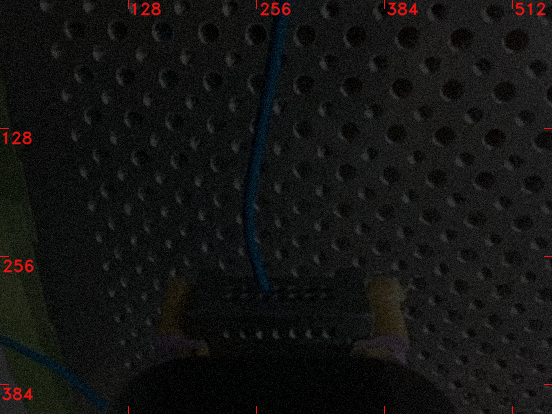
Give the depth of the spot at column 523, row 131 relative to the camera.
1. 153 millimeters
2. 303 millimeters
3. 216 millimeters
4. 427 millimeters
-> 3. 216 millimeters
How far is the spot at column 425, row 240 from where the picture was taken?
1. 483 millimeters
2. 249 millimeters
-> 2. 249 millimeters
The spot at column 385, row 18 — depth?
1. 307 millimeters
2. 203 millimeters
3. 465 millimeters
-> 2. 203 millimeters
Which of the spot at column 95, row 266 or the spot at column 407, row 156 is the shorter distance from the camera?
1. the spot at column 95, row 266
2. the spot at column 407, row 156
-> 2. the spot at column 407, row 156
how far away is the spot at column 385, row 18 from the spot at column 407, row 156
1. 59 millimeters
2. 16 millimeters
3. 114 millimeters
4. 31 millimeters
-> 1. 59 millimeters
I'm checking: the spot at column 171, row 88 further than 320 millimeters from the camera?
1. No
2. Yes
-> 1. No
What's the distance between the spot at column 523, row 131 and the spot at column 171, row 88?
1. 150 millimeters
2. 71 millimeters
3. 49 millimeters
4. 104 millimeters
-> 1. 150 millimeters
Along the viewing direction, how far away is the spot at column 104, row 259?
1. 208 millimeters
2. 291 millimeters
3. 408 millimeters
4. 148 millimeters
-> 2. 291 millimeters
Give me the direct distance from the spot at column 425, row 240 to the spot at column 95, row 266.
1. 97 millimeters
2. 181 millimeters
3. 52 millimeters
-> 2. 181 millimeters
